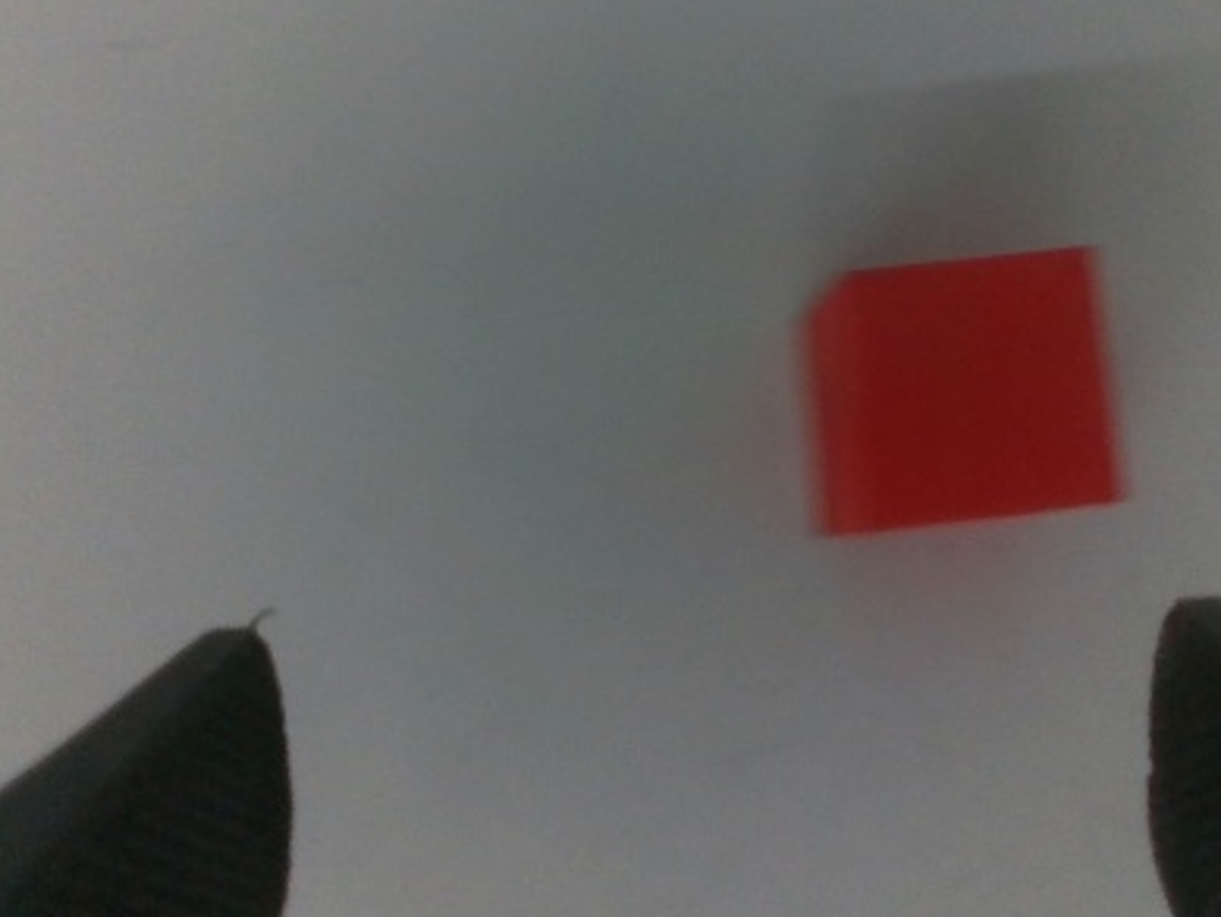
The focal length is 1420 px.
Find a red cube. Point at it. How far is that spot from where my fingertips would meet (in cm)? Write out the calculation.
Where the fingertips would meet: pixel (735, 700), depth ≈ 11.9 cm
Red cube: pixel (965, 409), depth ≈ 26.0 cm
Forward = object depth - fingertip depth = 26.0 - 11.9 = 14.1 cm
Right of the fingertips ≈ 4.7 cm
Down from the fingertips ≈ -1.9 cm
Distance = sqrt(forward^2 + right^2 + down^2) = sqrt(14.1^2 + 4.7^2 + (-1.9)^2) = 15.0 cm
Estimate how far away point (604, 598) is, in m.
0.30
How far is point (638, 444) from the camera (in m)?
0.31
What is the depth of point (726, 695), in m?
0.30
